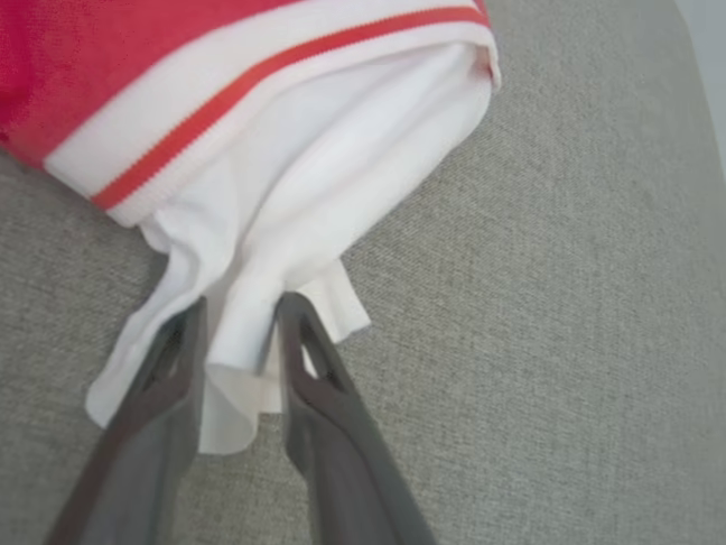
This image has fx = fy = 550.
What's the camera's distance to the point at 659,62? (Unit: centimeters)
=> 32.7 cm.
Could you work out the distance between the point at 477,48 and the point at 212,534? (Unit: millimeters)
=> 139 mm.
